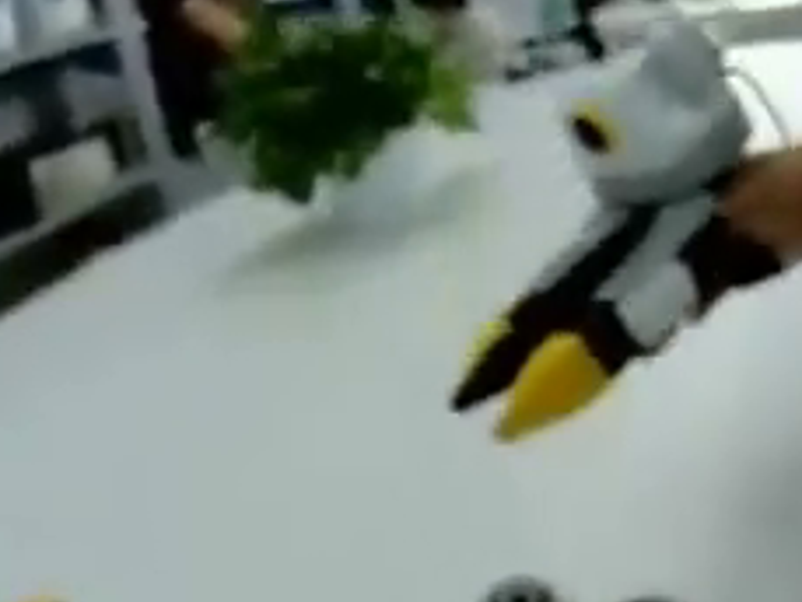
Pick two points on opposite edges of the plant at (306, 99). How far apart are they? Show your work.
Real size ≈ 29.3 cm
Opposite edges: (225, 136), (429, 45)
Size in pixels = √((429 − 225)² + (136 − 45)²) = 223 px
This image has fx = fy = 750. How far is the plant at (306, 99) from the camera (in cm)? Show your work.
Depth = focal length × real size / size in pixels = 750 × 29.3 / 223 = 98.5 cm
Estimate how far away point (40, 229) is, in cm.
216.6
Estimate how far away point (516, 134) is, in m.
1.353
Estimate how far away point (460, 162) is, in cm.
125.5
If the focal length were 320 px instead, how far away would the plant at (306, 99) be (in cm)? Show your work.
Depth = focal length × real size / size in pixels = 320 × 29.3 / 223 = 42.0 cm
